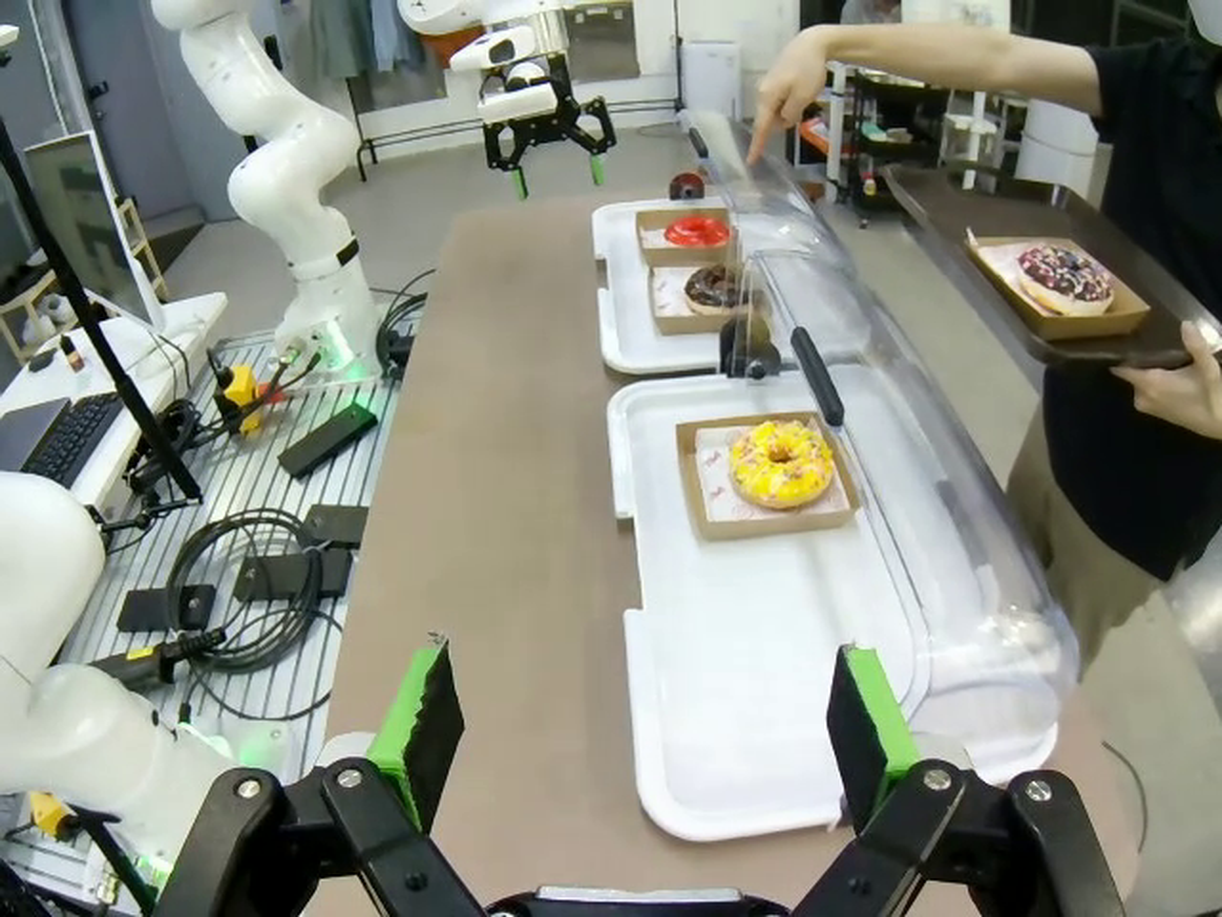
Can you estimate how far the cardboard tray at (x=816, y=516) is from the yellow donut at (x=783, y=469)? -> 53 millimeters
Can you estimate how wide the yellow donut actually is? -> 91 millimeters
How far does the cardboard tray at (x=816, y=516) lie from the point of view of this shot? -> 575 millimeters
